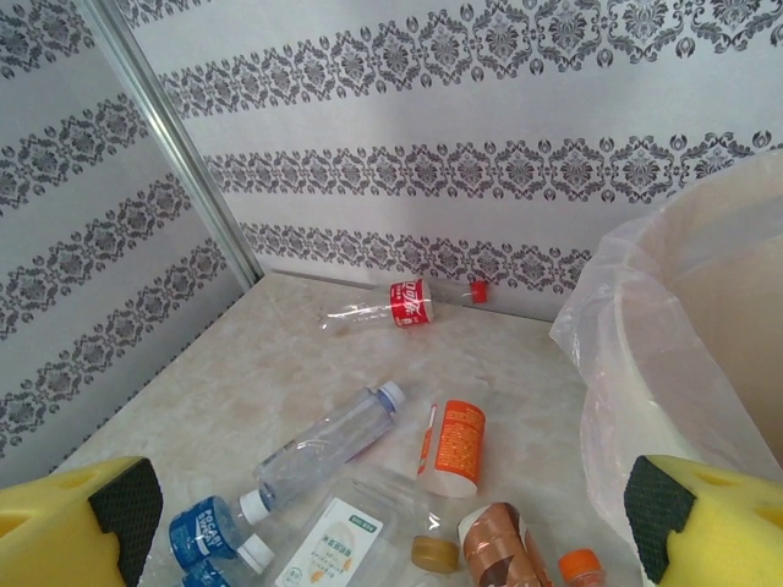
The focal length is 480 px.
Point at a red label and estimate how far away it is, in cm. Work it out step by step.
Location: (406, 294)
Edge pixels: (404, 281), (411, 324)
Apparent size = sqrt((411 - 404)^2 + (324 - 281)^2) = 44 px
Physical size: about 5.8 cm
Distance from the camera = focal length * physical size / apparent size = 480 * 5.8 / 44 = 63.3 cm
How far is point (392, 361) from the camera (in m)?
0.646
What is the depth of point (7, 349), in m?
0.659
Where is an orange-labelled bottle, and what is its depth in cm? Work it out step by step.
Location: (580, 569)
Edge pixels: (559, 567), (601, 567)
Apparent size = 601 - 559 = 42 px
Physical size: about 3.0 cm
Distance from the camera = focal length * physical size / apparent size = 480 * 3.0 / 42 = 34.3 cm
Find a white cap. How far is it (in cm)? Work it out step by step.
Location: (253, 550)
Edge pixels: (245, 542), (267, 565)
Apparent size = sqrt((267 - 245)^2 + (565 - 542)^2) = 32 px
Physical size: about 3.1 cm
Distance from the camera = focal length * physical size / apparent size = 480 * 3.1 / 32 = 46.5 cm
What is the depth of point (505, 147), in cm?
51.3
